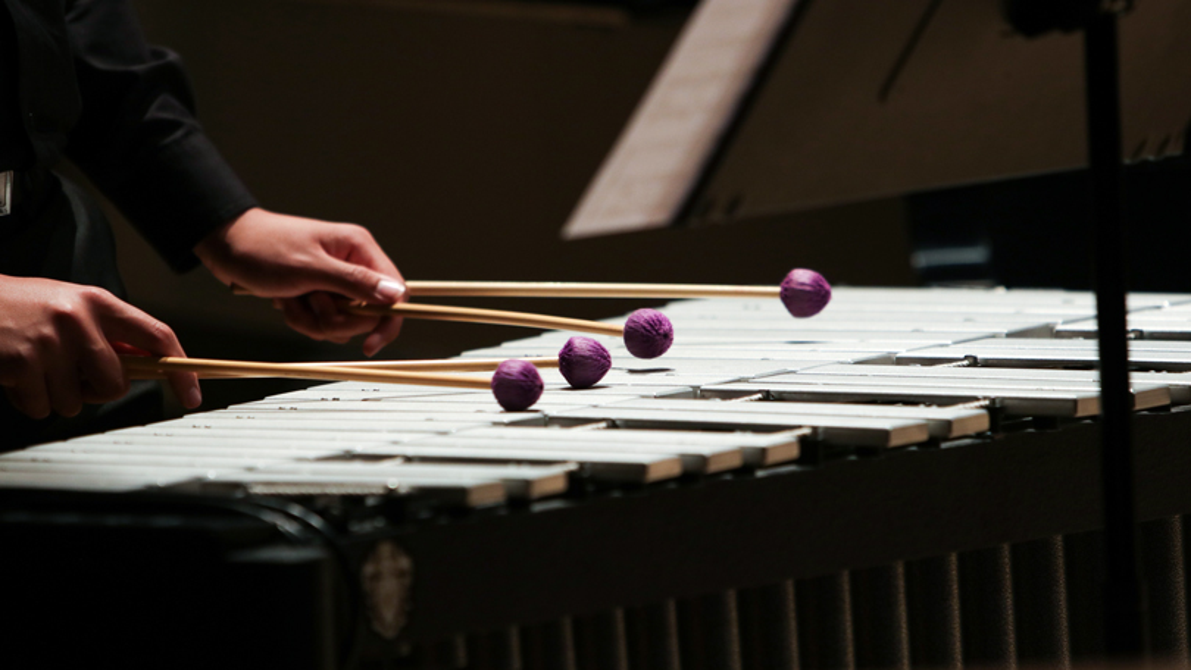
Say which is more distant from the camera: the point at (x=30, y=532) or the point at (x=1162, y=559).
Depth comparison of the point at (x=30, y=532) and the point at (x=1162, y=559): the farther is the point at (x=1162, y=559).
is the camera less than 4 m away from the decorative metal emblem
Yes.
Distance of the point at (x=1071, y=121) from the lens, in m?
The distance between the lens and the point at (x=1071, y=121) is 2.12 m.
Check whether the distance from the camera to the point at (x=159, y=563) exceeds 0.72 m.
Yes.
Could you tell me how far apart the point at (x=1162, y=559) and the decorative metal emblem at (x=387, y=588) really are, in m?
The actual distance between the point at (x=1162, y=559) and the decorative metal emblem at (x=387, y=588) is close to 0.76 m.
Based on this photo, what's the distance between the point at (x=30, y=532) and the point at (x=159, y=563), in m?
The straight-line distance between the point at (x=30, y=532) and the point at (x=159, y=563) is 0.11 m.
